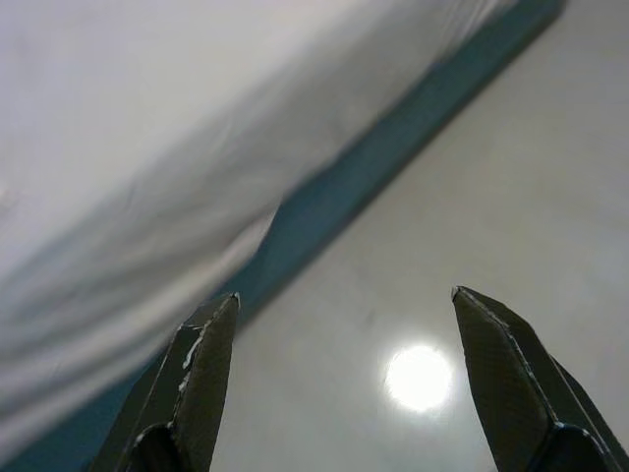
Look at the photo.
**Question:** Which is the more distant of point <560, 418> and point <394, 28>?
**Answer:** That's point <394, 28>.

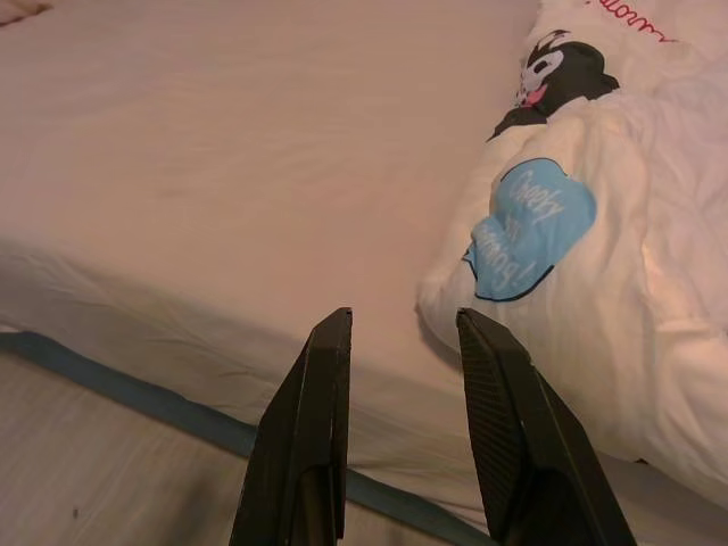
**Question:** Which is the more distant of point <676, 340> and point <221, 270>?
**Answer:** That's point <221, 270>.

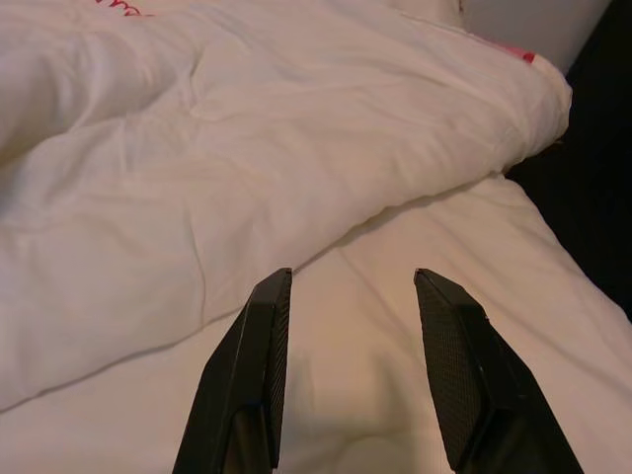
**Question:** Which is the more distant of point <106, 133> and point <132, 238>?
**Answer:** That's point <106, 133>.

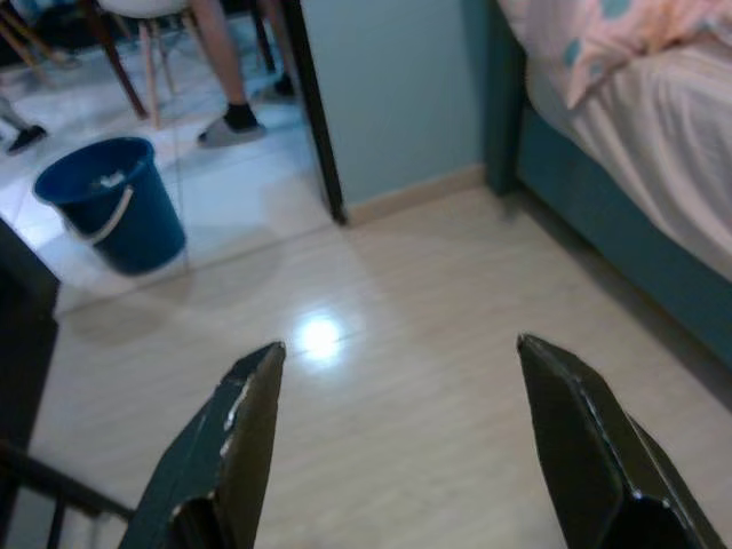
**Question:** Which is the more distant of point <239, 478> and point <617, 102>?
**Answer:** That's point <617, 102>.

